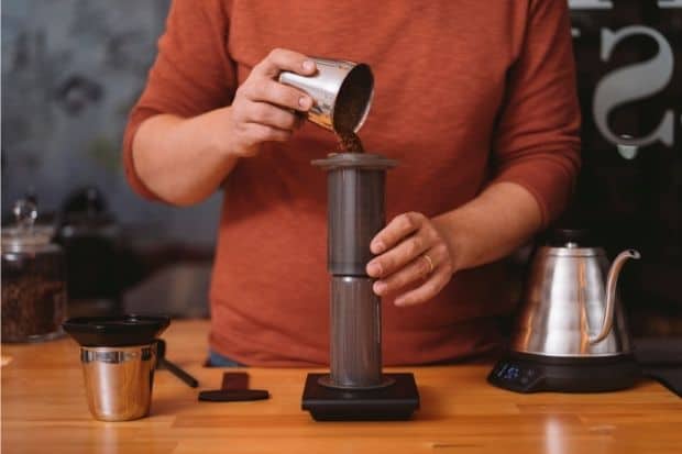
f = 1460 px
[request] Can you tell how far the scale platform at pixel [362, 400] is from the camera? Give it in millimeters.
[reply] about 1646 millimeters
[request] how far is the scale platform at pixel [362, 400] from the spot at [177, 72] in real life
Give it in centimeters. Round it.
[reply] about 57 centimeters
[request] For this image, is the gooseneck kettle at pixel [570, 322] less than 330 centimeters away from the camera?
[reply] yep
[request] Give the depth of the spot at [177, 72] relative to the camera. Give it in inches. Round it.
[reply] about 78 inches
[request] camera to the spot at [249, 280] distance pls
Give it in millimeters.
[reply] about 1991 millimeters
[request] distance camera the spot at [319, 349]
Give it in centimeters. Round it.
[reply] about 196 centimeters
